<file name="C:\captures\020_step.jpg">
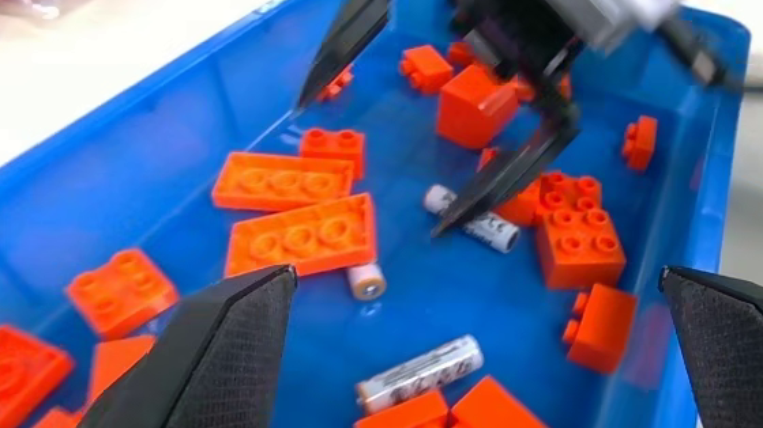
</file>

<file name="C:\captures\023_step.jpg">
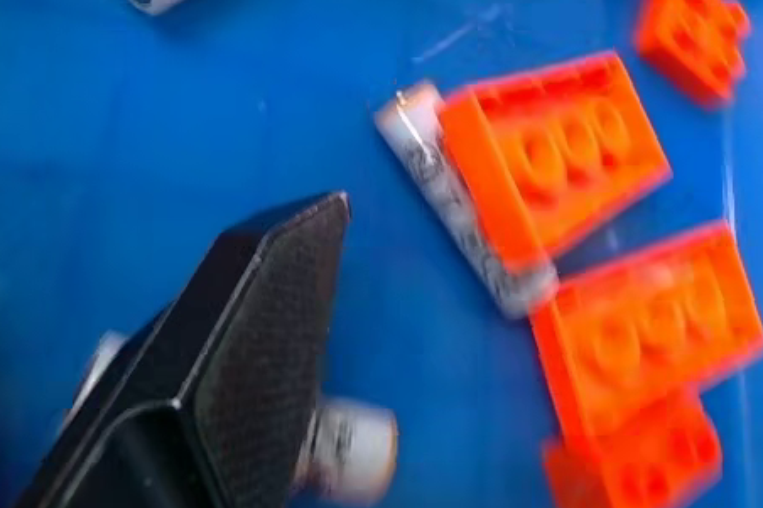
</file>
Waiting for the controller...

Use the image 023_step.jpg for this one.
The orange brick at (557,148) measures 34 mm across.
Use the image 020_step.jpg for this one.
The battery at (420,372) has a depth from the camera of 184 mm.
